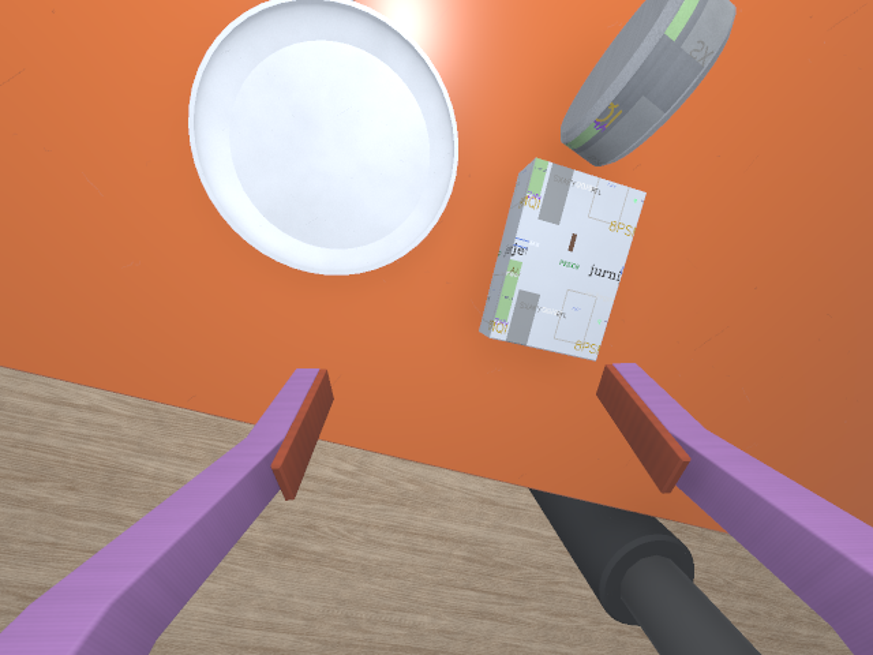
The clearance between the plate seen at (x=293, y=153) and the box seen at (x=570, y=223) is 45 millimetres.
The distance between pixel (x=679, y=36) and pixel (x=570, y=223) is 91 millimetres.
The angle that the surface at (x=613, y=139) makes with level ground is 74°.
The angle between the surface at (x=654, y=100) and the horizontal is 42°.
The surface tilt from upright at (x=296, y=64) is 90°.
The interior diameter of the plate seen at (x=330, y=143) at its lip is 157 millimetres.
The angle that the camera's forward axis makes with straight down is 11°.
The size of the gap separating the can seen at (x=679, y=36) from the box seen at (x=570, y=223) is 6 millimetres.
